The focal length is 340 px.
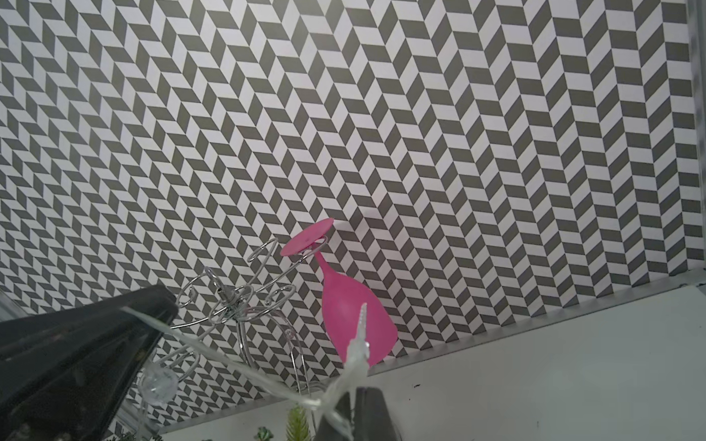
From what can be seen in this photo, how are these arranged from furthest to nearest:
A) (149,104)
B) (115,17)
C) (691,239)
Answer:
1. (691,239)
2. (149,104)
3. (115,17)

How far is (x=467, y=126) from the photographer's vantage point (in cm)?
42.3

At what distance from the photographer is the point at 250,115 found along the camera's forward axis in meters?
0.423

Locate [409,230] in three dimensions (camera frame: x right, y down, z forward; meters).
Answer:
(0.078, 0.013, 0.503)

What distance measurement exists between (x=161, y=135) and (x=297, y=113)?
19.6 cm

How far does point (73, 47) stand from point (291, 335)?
517 mm

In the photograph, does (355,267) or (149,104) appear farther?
(355,267)

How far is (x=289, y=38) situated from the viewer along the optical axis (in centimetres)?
37.9

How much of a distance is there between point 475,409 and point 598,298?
24.0cm

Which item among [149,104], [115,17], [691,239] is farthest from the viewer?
[691,239]

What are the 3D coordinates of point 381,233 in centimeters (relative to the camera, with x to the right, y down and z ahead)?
(3.9, 1.7, 51.0)

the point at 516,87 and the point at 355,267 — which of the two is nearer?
the point at 516,87

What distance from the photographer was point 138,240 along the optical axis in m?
0.532

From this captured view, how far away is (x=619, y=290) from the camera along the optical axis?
0.540m

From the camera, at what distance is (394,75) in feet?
1.302

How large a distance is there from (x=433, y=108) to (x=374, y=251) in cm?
21.4

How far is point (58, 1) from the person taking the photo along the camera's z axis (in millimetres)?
358

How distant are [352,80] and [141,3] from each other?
25.8 centimetres

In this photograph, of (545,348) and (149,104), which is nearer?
(149,104)

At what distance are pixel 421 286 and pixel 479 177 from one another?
0.188 m

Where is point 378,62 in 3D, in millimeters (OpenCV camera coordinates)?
(27, -170, 390)

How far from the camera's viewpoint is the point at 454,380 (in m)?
0.549

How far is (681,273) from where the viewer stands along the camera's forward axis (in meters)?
0.522
